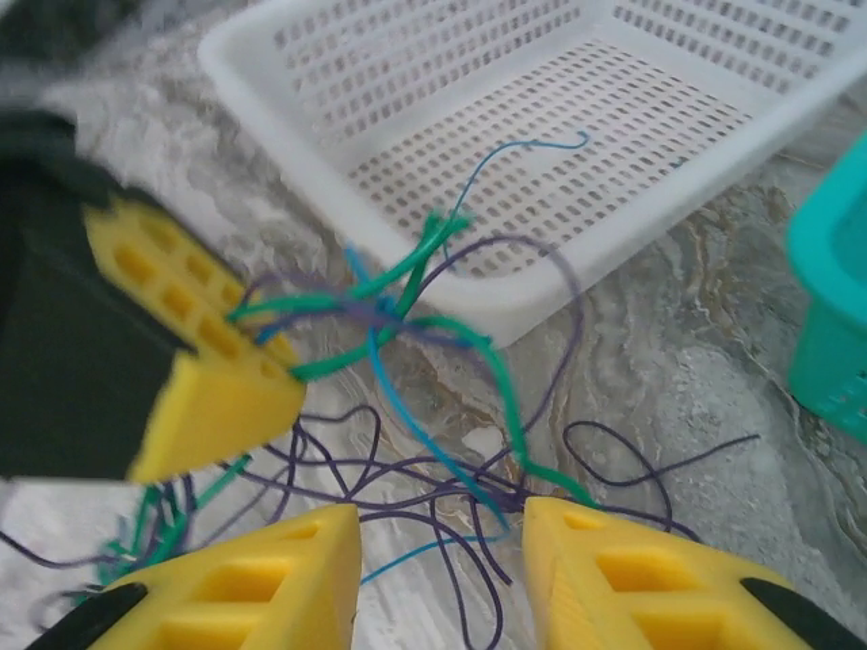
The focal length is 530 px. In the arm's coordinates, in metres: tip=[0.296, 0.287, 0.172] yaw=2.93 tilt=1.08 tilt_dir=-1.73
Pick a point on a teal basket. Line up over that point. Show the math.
Teal basket: pixel (829, 229)
Where the gripper would land: (478, 629)
Gap right in the image: about 0.131 m
Gap up in the image: about 0.104 m
Image right, in the arm's axes = (cos(yaw), sin(yaw)) = (cos(2.93), sin(2.93)) = (-0.978, 0.210)
Image up, in the arm's axes = (-sin(yaw), cos(yaw)) = (-0.210, -0.978)
Move = gap right * image right + gap up * image up = 0.131 * (-0.978, 0.210) + 0.104 * (-0.210, -0.978) = (-0.150, -0.074) m
Goal = tip + move = (0.296, 0.287) + (-0.150, -0.074) = (0.146, 0.213) m
Distance to move = sqrt((-0.150)^2 + (-0.074)^2) = 0.167 m
Lined up before the move (within 0.02 m)? 0.167 >= 0.02, so no
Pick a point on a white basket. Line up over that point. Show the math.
White basket: pixel (377, 100)
Where the gripper would land: (478, 629)
Gap right in the image: about -0.049 m
Gap up in the image: about 0.320 m
Image right, in the arm's axes = (cos(yaw), sin(yaw)) = (cos(2.93), sin(2.93)) = (-0.978, 0.210)
Image up, in the arm's axes = (-sin(yaw), cos(yaw)) = (-0.210, -0.978)
Move = gap right * image right + gap up * image up = -0.049 * (-0.978, 0.210) + 0.320 * (-0.210, -0.978) = (-0.019, -0.323) m
Goal = tip + move = (0.296, 0.287) + (-0.019, -0.323) = (0.277, -0.036) m
Distance to move = sqrt((-0.019)^2 + (-0.323)^2) = 0.324 m
Lined up before the move (within 0.02 m)? 0.324 >= 0.02, so no
